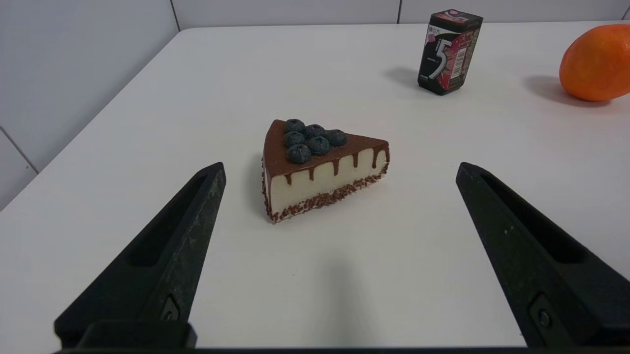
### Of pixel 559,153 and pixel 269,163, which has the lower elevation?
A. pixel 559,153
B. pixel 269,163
A

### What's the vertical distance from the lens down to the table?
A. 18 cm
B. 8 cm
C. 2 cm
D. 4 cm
A

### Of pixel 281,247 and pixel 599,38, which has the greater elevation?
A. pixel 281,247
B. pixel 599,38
B

